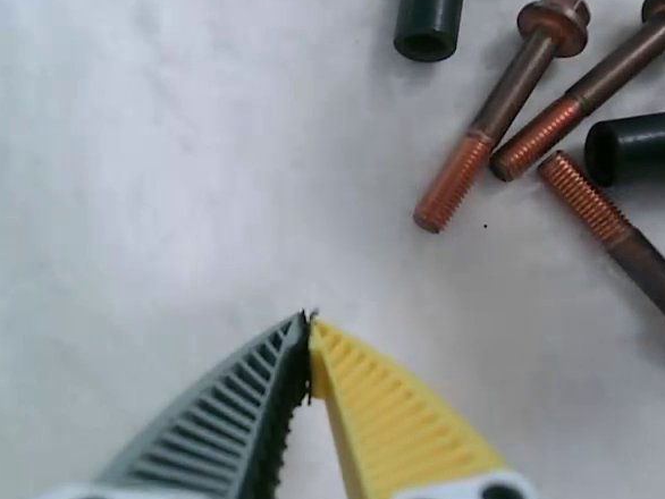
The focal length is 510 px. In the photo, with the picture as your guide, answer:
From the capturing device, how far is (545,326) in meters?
0.158

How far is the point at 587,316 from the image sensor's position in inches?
6.22

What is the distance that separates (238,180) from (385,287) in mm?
59

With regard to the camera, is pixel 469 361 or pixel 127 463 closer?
pixel 127 463

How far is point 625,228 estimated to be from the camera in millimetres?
152

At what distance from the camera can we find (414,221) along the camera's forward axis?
0.165 m

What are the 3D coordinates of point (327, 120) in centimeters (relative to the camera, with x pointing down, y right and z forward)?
(-4.3, -0.2, 17.0)

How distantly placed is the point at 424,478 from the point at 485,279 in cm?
9.1

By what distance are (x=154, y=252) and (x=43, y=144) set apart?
0.056 metres

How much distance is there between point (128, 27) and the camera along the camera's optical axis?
0.601ft

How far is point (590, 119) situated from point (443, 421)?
0.396ft

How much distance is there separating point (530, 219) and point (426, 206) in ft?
0.113

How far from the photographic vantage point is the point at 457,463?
83 mm

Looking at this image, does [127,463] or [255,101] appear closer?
[127,463]

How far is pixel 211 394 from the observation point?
0.102 metres

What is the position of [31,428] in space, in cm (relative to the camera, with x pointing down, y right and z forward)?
(5.5, -9.3, 16.2)

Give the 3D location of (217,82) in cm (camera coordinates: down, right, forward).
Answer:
(-5.7, -3.9, 17.5)

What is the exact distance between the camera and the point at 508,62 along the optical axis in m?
0.172

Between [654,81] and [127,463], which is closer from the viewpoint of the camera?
[127,463]

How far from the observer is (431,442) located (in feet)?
0.290
